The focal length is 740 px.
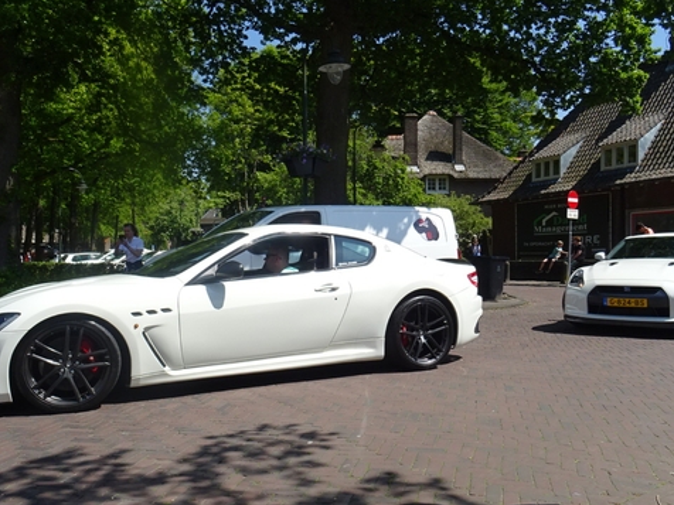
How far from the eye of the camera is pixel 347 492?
395 cm

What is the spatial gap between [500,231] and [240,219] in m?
25.4

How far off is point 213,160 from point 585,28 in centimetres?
1244

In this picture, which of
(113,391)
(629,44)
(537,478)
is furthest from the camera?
(629,44)

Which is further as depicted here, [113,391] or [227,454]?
[113,391]

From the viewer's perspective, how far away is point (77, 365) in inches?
224

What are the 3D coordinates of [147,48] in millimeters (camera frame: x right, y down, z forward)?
(-4756, -5129, 18284)

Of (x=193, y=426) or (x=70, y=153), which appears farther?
(x=70, y=153)

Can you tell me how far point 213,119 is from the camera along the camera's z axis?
26.7m

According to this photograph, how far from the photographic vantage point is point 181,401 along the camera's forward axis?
6.11 meters

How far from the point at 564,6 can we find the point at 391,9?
3.67 m

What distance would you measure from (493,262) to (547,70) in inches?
176

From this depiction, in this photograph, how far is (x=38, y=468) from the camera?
14.2ft

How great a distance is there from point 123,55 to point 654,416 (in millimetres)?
16479

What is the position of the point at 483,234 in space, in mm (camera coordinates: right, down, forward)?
(8053, -1019, 40588)

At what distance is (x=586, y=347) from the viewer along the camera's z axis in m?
9.24

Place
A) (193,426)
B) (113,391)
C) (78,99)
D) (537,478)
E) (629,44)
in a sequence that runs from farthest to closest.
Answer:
(78,99) > (629,44) > (113,391) > (193,426) > (537,478)

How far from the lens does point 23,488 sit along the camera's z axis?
13.1 feet

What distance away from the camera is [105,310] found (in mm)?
5776

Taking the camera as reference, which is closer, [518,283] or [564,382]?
[564,382]

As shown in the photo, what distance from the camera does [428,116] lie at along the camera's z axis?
56330 millimetres

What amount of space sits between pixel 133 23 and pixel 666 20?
11.5 meters

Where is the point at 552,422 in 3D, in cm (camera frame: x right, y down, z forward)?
(158, 124, 546)
